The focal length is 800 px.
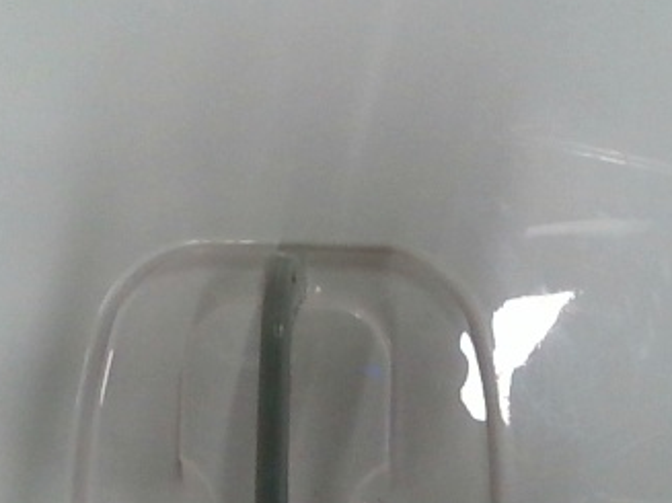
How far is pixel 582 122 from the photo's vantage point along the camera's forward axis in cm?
18.3

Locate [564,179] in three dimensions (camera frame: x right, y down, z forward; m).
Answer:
(0.052, -0.016, 0.183)

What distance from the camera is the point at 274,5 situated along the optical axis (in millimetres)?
185

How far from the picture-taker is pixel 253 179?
190 millimetres

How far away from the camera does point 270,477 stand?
0.492 feet

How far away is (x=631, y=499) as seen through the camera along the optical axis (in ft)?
0.567

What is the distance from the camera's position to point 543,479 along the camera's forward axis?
0.177 m

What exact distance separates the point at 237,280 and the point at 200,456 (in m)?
0.043

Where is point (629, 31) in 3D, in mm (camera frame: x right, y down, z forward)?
(67, -50, 183)

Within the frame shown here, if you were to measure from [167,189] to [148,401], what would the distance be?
1.99 inches

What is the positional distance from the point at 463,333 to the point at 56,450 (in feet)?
0.323

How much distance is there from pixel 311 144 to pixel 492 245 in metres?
0.048

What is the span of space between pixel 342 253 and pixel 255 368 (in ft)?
0.111

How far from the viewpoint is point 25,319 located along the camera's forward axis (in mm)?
183

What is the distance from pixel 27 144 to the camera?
7.23 inches

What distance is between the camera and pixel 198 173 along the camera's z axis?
190 millimetres

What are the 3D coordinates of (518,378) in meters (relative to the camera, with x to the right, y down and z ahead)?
(0.041, 0.029, 0.180)

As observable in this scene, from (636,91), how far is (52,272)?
0.462 ft
